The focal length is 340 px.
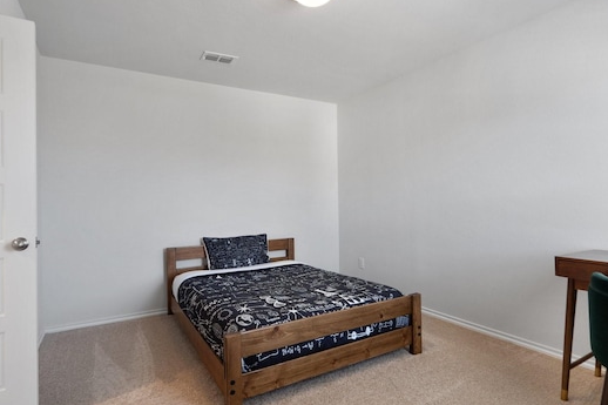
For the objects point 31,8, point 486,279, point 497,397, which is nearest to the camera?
point 497,397

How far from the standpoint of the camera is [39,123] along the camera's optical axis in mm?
3170

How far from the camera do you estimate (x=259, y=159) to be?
4.24 meters

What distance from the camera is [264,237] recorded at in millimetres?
4015

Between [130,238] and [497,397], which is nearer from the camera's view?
[497,397]

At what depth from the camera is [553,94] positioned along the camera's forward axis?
2463 millimetres

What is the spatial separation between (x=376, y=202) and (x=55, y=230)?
3302 millimetres

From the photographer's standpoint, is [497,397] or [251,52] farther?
[251,52]

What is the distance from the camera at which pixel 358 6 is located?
94.6 inches

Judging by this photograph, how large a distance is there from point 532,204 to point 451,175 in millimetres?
768

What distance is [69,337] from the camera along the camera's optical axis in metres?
3.06

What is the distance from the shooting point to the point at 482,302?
297 cm

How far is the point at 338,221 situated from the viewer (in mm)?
4784

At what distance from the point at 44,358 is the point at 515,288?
3.70 m

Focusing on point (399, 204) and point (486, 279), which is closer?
point (486, 279)

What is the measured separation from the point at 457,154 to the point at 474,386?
6.38 feet

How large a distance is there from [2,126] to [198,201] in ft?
7.02

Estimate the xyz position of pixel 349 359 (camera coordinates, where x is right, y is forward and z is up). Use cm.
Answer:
(30, 227, -104)

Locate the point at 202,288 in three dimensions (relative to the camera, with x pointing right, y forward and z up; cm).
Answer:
(-84, 288, -71)

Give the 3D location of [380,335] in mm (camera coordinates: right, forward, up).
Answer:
(547, 2424, -937)

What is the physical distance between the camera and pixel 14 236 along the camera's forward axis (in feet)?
5.91

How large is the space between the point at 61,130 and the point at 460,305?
4081mm

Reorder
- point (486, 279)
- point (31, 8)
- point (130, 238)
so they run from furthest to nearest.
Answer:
point (130, 238) → point (486, 279) → point (31, 8)
